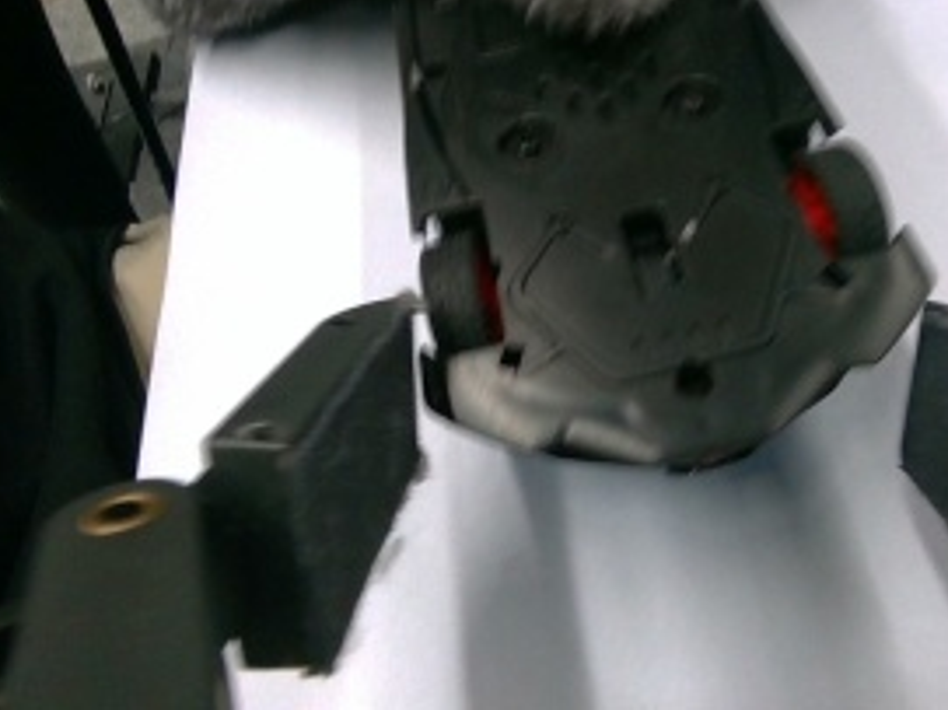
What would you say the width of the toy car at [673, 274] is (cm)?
5.6
